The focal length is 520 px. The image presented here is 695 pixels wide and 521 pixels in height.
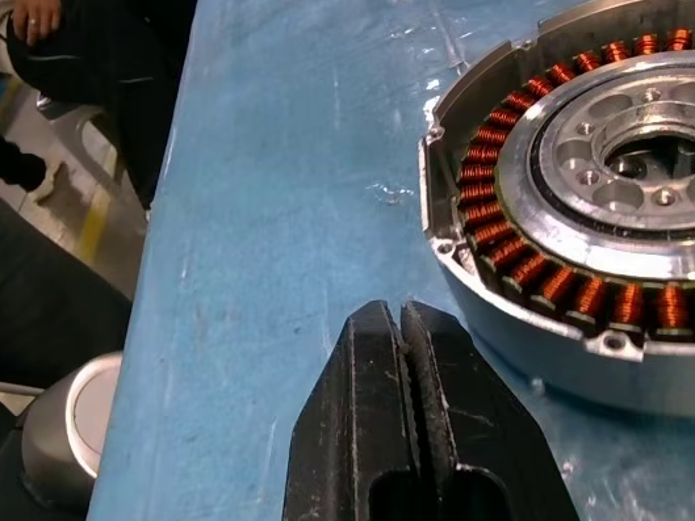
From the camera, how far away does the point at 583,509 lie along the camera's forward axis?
9.9 centimetres

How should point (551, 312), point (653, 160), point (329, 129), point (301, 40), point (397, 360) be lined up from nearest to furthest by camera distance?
point (397, 360)
point (551, 312)
point (653, 160)
point (329, 129)
point (301, 40)

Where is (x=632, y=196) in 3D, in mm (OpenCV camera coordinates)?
(57, -13, 105)

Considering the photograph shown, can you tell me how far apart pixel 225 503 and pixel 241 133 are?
0.15m

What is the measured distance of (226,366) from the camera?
15.0 cm

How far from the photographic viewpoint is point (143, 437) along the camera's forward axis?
0.15m

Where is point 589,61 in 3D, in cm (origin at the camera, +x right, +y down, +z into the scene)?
(6.0, -5.0, 13.0)

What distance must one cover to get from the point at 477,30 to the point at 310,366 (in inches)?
5.52

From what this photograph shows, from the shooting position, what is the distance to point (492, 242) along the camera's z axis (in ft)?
0.37

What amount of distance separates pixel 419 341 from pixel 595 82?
0.268 feet

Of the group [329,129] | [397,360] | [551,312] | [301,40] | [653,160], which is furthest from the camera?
[301,40]

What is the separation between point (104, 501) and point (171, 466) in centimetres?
2.2

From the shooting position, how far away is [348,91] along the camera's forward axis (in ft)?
0.68

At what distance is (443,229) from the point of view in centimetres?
12.2

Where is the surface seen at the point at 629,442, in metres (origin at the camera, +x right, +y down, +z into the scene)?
(0.056, 0.036, 0.102)

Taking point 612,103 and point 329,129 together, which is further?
point 329,129

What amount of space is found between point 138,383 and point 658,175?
0.15 m

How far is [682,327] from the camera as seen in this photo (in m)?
0.09

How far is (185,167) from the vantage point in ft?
0.73

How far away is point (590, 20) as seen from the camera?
134 millimetres

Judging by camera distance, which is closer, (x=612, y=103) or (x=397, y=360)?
(x=397, y=360)

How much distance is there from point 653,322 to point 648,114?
0.05 metres
